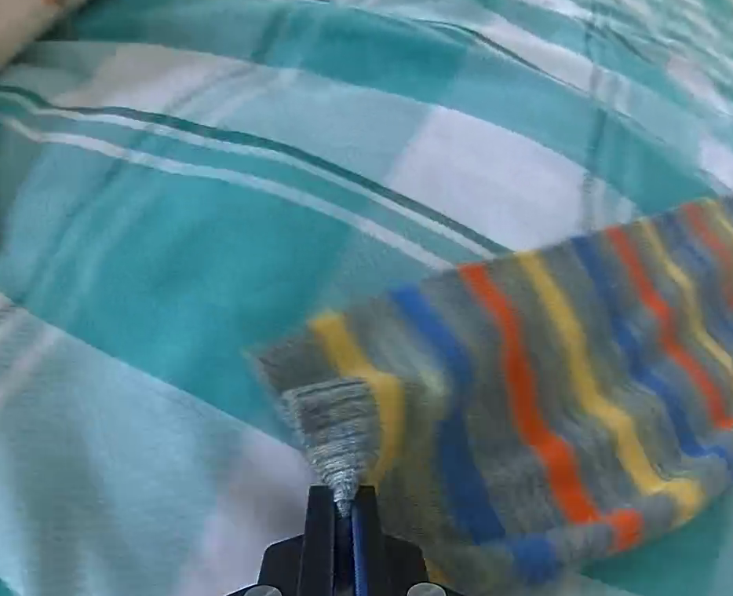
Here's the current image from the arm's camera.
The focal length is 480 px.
- am i right that pixel (x=381, y=375) is further from camera than pixel (x=203, y=528)
Answer yes or no.
- yes
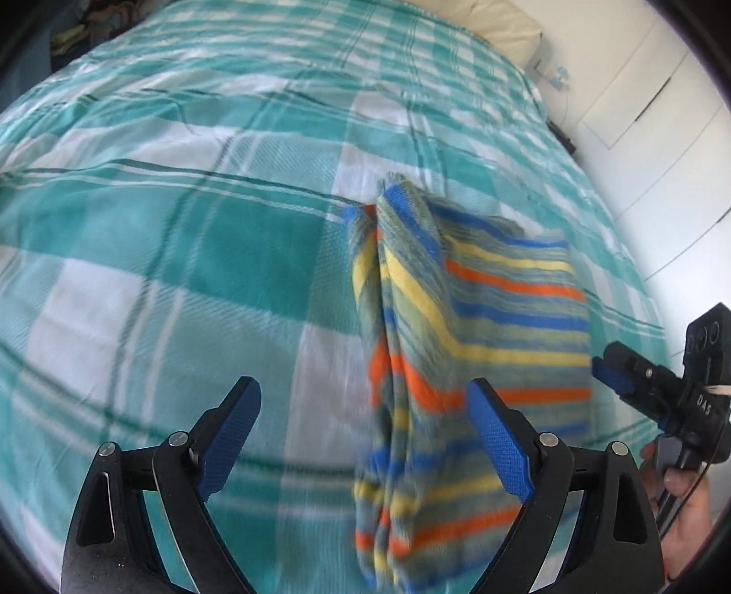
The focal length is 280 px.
- am i right that pixel (x=178, y=167) is further from camera than pixel (x=530, y=278)
Answer yes or no.
- no
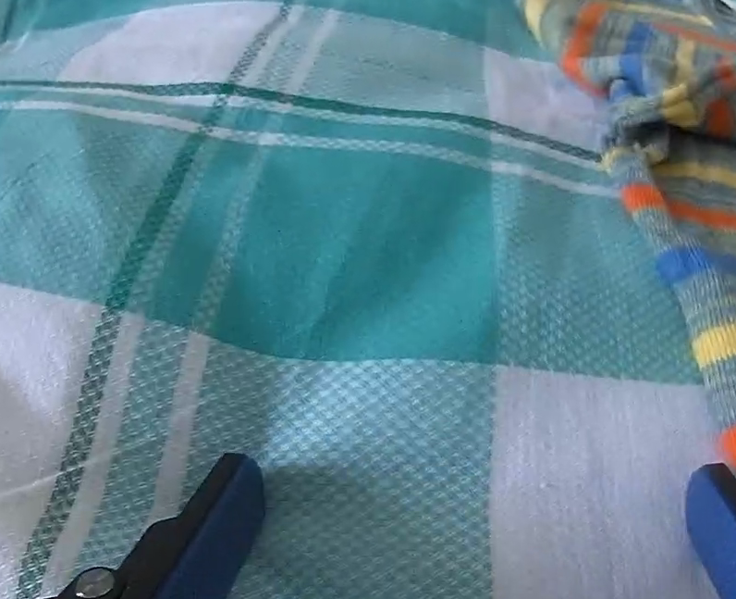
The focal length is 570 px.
- am i right that pixel (x=146, y=314) is further from camera than pixel (x=58, y=452)
Answer yes or no.
- yes
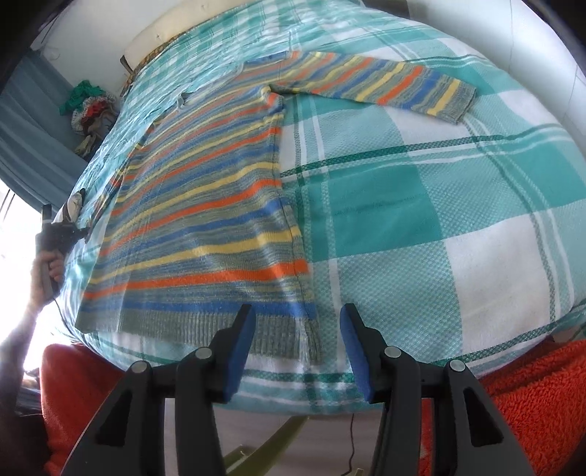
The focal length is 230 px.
- am i right that pixel (x=360, y=428) is further from camera than pixel (x=286, y=106)
Answer yes or no.
- yes
